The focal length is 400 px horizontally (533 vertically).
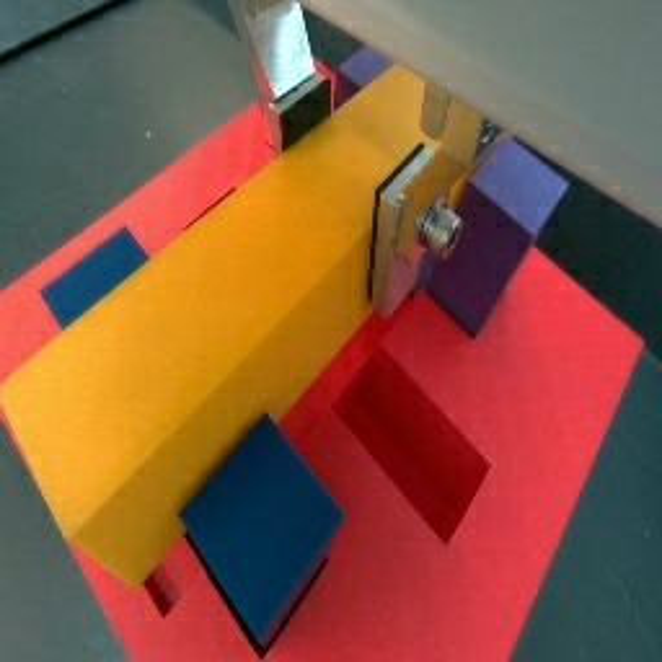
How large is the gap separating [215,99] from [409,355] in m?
0.242

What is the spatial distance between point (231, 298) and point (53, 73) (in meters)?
0.333

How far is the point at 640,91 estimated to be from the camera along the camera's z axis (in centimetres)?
4.8

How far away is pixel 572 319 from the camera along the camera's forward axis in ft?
0.661

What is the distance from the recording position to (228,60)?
348 mm

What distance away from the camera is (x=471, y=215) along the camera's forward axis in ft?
0.529

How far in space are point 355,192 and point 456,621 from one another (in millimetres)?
119

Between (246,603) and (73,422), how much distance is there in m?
0.050

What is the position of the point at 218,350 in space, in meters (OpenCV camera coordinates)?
(-0.025, 0.003, 0.095)

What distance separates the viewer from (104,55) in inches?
13.31

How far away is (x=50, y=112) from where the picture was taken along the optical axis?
1.008 ft

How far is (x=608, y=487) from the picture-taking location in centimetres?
22.7

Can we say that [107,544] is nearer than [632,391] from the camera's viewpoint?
Yes

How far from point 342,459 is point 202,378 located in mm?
87

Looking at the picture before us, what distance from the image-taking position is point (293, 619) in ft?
0.463

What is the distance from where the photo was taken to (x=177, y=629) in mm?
137

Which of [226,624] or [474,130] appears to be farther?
[226,624]

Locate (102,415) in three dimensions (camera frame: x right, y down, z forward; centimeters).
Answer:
(-4.8, 1.4, 8.6)

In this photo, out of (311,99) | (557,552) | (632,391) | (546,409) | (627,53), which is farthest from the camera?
(632,391)

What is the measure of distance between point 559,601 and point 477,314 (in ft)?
0.395

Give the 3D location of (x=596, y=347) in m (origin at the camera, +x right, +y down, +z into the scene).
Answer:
(0.133, 0.006, 0.196)

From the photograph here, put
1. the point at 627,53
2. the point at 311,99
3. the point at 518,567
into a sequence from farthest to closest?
the point at 518,567 > the point at 311,99 > the point at 627,53

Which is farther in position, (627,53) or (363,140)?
(363,140)
